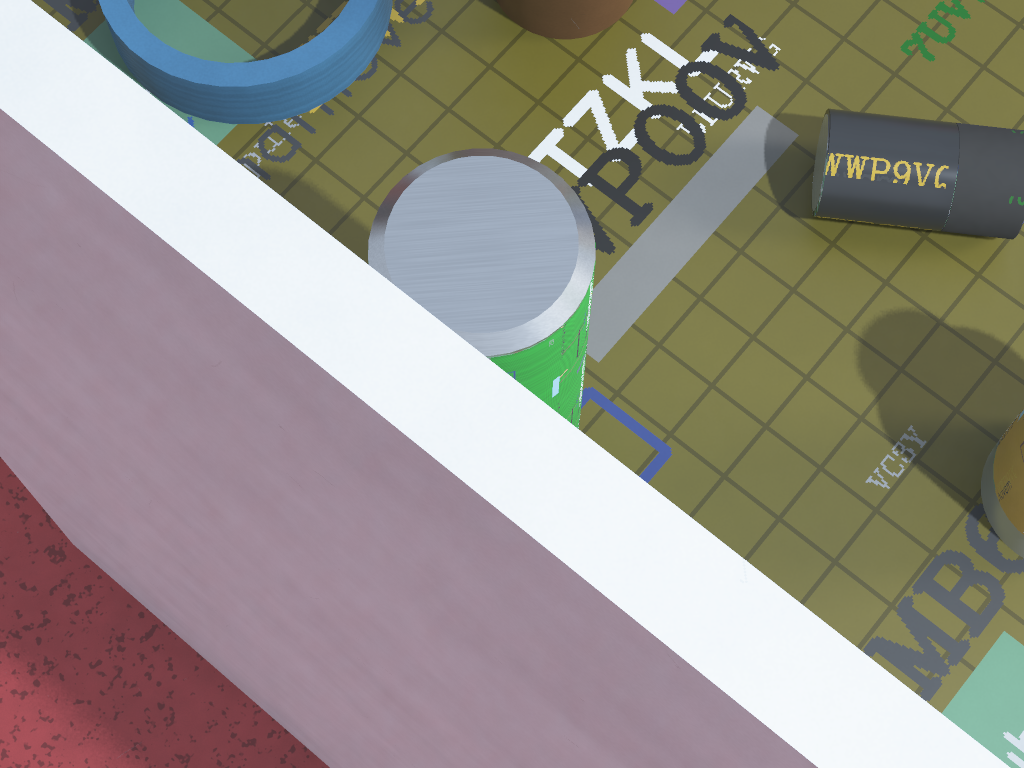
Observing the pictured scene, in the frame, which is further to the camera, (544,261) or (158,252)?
(544,261)

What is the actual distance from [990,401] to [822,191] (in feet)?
0.265

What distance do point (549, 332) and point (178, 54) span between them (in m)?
0.205

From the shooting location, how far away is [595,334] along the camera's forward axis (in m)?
0.566

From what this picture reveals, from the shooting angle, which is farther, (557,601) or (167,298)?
(167,298)

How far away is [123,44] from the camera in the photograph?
57.7 cm

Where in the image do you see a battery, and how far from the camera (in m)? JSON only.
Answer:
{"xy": [919, 174], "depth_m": 0.550}

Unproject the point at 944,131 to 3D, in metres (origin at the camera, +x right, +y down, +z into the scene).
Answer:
(0.129, -0.075, 0.555)

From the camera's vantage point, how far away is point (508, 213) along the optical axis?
0.432 metres

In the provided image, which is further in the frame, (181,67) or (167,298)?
(181,67)

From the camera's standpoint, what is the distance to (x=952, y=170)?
1.803ft

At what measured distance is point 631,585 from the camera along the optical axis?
1.027 ft

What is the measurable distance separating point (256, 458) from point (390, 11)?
0.206 metres

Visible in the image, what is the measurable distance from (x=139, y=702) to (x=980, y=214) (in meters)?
0.827

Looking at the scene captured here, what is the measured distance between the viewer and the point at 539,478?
0.320m

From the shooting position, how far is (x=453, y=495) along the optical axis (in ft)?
1.094

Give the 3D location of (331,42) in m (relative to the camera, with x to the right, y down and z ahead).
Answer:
(-0.056, -0.105, 0.574)

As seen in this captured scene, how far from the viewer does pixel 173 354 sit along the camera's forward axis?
0.421 metres
